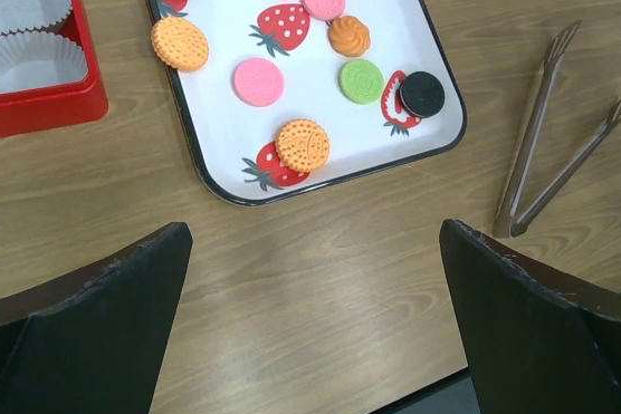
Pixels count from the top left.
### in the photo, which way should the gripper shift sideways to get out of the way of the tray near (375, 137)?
left

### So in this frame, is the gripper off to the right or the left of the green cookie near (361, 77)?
left

